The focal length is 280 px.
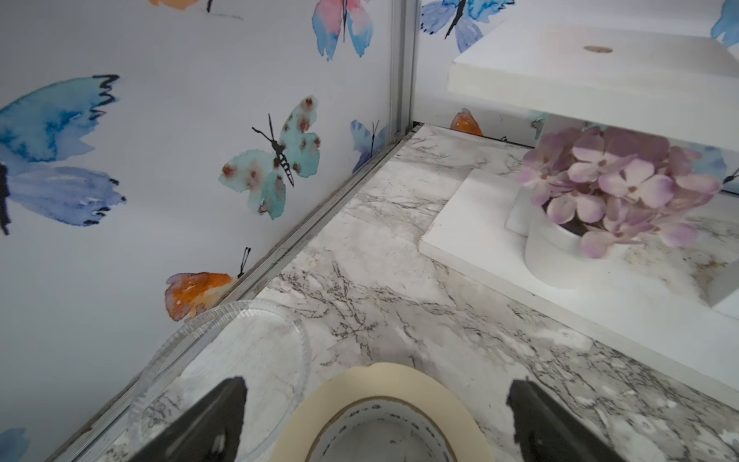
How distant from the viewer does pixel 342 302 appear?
246 mm

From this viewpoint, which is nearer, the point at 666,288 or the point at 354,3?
the point at 666,288

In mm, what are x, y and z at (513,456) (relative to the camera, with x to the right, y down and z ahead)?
(88, 130, 168)

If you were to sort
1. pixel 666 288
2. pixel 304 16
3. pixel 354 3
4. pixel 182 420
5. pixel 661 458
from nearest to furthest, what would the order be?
pixel 182 420 < pixel 661 458 < pixel 666 288 < pixel 304 16 < pixel 354 3

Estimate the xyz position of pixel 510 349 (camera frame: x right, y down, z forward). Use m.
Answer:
(0.109, 0.085, 0.212)

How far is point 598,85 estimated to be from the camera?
0.137m

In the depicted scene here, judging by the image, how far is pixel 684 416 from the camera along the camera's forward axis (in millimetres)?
177

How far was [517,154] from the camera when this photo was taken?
1.320 ft

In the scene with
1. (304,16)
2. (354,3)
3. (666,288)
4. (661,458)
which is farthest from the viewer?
(354,3)

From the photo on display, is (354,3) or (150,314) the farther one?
(354,3)

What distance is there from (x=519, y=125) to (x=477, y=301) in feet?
1.062

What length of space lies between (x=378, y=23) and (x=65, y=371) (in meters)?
0.476

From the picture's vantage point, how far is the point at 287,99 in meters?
0.311

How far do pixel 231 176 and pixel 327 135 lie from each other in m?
0.148

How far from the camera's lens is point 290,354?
216mm

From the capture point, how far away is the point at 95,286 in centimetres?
21.5

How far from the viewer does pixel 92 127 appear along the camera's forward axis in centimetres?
18.8

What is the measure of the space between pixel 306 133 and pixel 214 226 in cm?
15.0

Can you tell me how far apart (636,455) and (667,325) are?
0.095m

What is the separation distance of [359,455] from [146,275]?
0.714 feet

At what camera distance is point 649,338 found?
19.7 cm

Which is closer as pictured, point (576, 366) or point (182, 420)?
point (182, 420)

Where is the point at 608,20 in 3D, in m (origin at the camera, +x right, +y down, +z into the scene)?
(0.280, -0.231, 0.325)
